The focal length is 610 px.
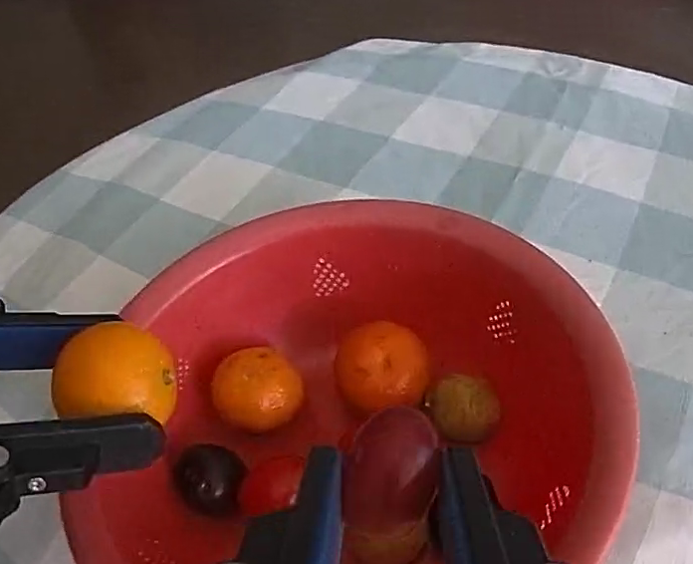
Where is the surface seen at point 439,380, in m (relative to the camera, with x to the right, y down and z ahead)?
(0.036, 0.038, 0.234)

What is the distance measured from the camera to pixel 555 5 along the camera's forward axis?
1.539 meters

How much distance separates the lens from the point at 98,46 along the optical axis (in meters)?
1.969

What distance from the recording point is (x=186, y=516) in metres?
0.217

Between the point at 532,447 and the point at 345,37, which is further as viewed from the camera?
the point at 345,37

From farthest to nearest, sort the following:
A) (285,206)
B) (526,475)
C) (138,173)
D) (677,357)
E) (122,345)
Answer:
1. (138,173)
2. (285,206)
3. (677,357)
4. (526,475)
5. (122,345)

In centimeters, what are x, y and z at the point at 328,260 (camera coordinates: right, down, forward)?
(-0.8, -0.9, 26.3)

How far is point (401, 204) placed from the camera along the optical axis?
25.3 centimetres

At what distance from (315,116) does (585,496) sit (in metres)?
0.323

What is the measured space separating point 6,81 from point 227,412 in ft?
7.651

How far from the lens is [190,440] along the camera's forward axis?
9.50 inches

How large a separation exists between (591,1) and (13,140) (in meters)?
1.766

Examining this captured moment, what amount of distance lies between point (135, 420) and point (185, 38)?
1.914 meters

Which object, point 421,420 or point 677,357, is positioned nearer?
point 421,420

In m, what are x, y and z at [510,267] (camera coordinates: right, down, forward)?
(0.062, -0.006, 0.227)

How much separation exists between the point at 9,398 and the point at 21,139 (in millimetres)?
1638

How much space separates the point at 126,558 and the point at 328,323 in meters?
0.137

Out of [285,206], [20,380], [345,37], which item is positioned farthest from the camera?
[345,37]

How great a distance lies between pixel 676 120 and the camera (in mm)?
354

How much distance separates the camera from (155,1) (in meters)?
2.155

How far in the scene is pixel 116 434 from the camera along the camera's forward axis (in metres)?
0.153

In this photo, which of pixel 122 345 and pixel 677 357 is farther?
pixel 677 357

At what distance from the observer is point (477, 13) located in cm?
156.1
